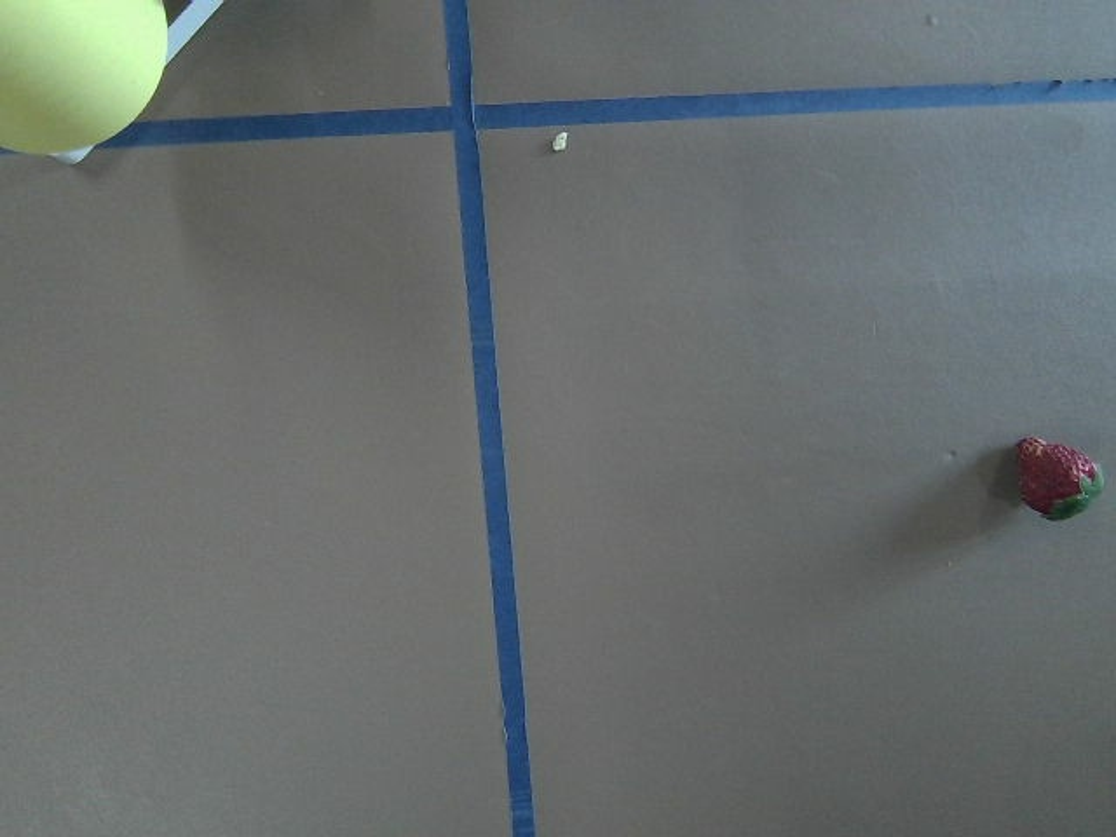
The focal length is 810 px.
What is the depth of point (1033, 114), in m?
0.358
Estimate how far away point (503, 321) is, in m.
0.343
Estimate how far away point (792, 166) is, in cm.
34.9
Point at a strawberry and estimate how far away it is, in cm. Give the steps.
Pixel: (1059, 478)
Edge pixels: (1060, 445), (1060, 518)
Size in the image = 518 − 445 = 73 px
Physical size ≈ 3.2 cm
Distance from the camera = focal length × physical size / size in the image = 810 × 3.2 / 73 = 35.5 cm
